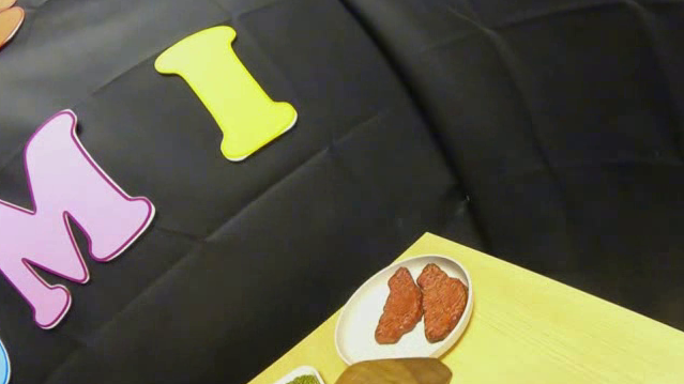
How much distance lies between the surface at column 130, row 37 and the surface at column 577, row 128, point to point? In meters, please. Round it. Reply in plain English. As the crow flies, the surface at column 130, row 37 to the surface at column 577, row 128 is 0.89 m.
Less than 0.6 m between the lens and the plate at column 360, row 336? yep
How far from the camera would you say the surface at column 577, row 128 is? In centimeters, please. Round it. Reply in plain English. The surface at column 577, row 128 appears at a camera distance of 55 cm.
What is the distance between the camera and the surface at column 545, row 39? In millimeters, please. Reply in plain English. Measured from the camera, the surface at column 545, row 39 is 499 mm away.
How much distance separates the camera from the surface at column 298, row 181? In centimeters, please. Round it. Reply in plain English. In this image, the depth of the surface at column 298, row 181 is roughly 65 cm.
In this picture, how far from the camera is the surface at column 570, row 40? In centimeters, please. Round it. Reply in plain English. The range from the camera to the surface at column 570, row 40 is 46 cm.
